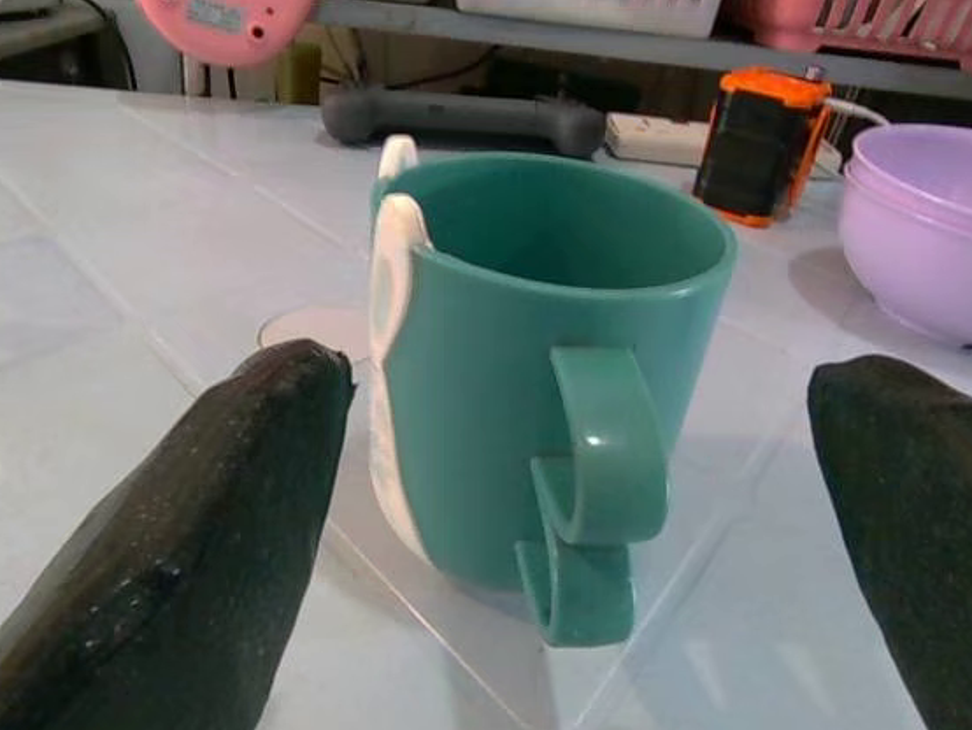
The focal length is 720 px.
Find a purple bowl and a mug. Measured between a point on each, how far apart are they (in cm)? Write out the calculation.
Purple bowl: at (955, 246), depth ≈ 30.6 cm
Mug: at (543, 325), depth ≈ 13.0 cm
Offset across the image ≈ 19.0 cm
Depth offset = 30.6 - 13.0 = 17.6 cm
Distance = √(offset across the image² + depth offset²) = √(19.0² + 17.6²) = 25.9 cm
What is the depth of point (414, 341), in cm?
14.4
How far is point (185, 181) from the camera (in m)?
0.431
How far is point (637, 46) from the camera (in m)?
0.590
